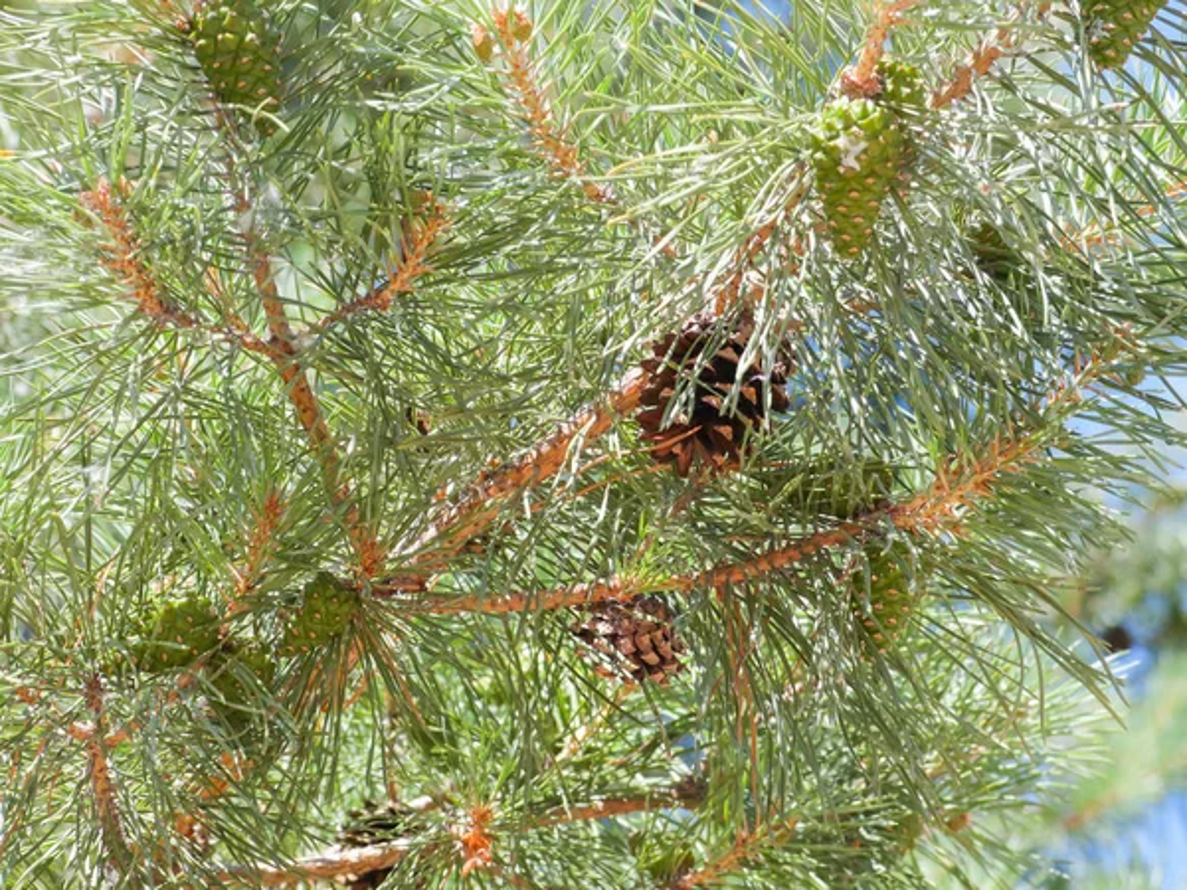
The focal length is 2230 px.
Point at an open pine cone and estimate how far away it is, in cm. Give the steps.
Position in the image: (709, 396)
Edges: (669, 461), (750, 319)
Span in pixels = sqrt((750 - 669)^2 + (461 - 319)^2) = 163 px
True span: about 4.9 cm
Depth = focal length * true span / span in pixels = 2230 * 4.9 / 163 = 67.0 cm
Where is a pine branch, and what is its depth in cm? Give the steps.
Position in the image: (873, 523)
Edges: (410, 606), (1110, 362)
Span in pixels = sqrt((1110 - 410)^2 + (606 - 362)^2) = 741 px
True span: about 22.6 cm
Depth = focal length * true span / span in pixels = 2230 * 22.6 / 741 = 68.0 cm
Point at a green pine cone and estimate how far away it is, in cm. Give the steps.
Position in the image: (855, 169)
Edges: (849, 256), (861, 99)
Span in pixels = sqrt((861 - 849)^2 + (256 - 99)^2) = 157 px
True span: about 4.2 cm
Depth = focal length * true span / span in pixels = 2230 * 4.2 / 157 = 59.7 cm
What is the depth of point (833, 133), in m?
0.593
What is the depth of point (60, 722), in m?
0.671
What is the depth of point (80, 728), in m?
0.691
